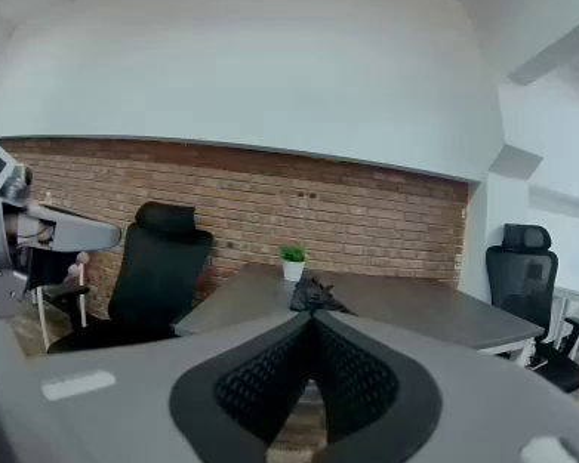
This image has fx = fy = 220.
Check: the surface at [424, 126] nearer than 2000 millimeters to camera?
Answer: Yes
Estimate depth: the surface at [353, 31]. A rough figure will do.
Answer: 1036 millimeters
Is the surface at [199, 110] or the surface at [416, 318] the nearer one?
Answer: The surface at [416, 318]
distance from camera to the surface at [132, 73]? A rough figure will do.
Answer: 1144 millimeters
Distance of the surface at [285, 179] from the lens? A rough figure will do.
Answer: 1274 millimeters
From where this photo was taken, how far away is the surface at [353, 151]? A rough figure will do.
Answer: 1101 millimeters
